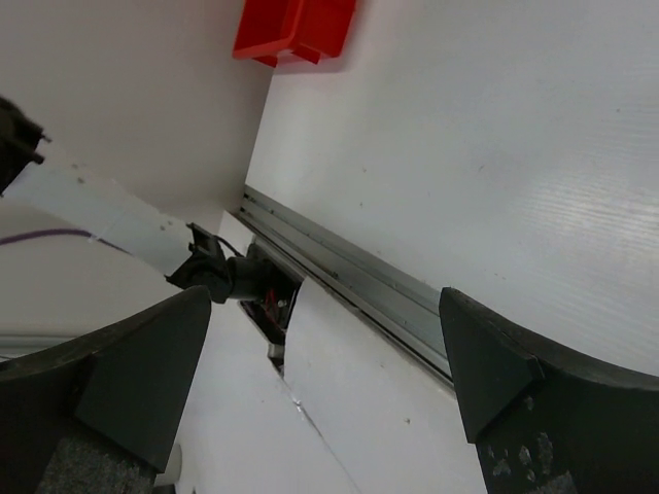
(1) What's the extra depth of the spot at pixel (139, 263) beyond the spot at pixel (115, 417)?
Solution: 27.5 in.
(2) How much farther from the camera is the spot at pixel (406, 256) than the spot at pixel (635, 150)?
Solution: 5.9 in.
(3) The spot at pixel (197, 190) is how far from the camera?
Solution: 31.9 in.
(4) The spot at pixel (413, 162): more than 8.4 in from the lens or not?
Solution: Yes.
(5) Tell me the distance from the viewpoint to the spot at pixel (75, 393).
Solution: 2.9 in.
